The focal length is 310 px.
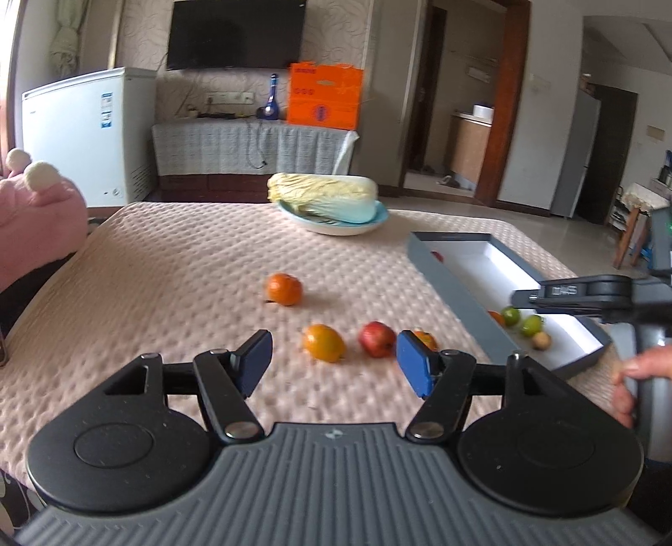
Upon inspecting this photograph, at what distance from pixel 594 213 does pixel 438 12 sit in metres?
3.215

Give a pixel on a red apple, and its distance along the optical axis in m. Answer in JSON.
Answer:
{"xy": [377, 339], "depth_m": 0.289}

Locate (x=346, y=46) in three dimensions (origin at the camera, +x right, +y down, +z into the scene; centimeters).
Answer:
(7.7, -152.5, 182.4)

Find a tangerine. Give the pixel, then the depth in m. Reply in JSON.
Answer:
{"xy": [284, 289], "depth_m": 0.342}

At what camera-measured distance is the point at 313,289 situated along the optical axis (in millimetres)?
390

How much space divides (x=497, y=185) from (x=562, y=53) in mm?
1612

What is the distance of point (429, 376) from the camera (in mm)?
99

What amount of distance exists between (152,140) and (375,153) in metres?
1.611

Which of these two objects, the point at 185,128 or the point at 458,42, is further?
the point at 458,42

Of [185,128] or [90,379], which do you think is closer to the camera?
[90,379]

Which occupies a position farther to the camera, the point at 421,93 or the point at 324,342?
the point at 421,93

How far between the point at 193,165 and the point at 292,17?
119.0 centimetres

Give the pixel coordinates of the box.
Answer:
(454, 276)

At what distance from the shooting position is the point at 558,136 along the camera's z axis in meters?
2.366

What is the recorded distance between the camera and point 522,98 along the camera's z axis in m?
2.138

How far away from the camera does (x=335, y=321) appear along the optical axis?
0.342 metres

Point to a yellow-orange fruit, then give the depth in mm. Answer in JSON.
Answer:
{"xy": [323, 342], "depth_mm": 279}

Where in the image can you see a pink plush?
(38, 209)

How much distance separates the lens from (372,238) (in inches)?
21.32

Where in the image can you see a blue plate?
(336,227)

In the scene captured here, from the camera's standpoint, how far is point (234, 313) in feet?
1.077

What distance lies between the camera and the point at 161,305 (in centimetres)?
31.8

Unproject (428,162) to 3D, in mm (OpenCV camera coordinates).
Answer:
(1145, -1237, 3605)
